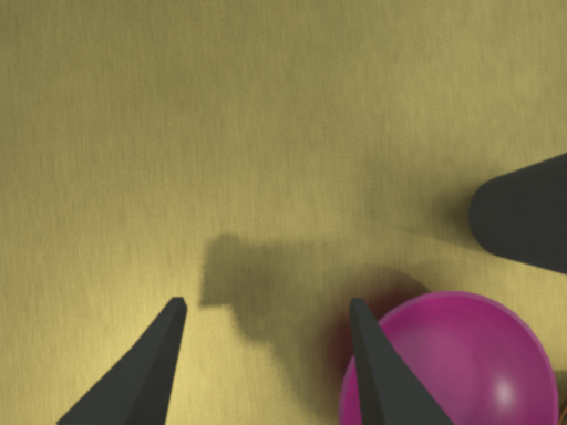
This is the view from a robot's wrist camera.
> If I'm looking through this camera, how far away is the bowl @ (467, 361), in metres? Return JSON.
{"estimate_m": 0.192}
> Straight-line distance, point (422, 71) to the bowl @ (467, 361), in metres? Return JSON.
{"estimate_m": 0.202}
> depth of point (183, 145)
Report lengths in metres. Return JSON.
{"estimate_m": 0.184}
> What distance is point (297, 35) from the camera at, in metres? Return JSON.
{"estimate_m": 0.195}
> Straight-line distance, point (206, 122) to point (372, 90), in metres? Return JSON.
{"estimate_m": 0.116}
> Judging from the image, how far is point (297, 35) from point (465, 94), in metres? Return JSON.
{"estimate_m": 0.127}
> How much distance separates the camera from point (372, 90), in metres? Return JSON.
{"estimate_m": 0.199}
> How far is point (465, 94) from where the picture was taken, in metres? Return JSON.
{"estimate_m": 0.206}
